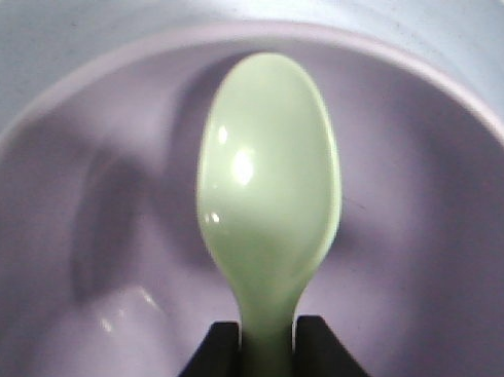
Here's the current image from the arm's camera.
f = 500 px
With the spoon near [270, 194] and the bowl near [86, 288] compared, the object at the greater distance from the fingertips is the bowl.
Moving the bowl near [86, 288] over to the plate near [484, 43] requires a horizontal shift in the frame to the right.
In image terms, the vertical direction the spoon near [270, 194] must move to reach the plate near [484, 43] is up.
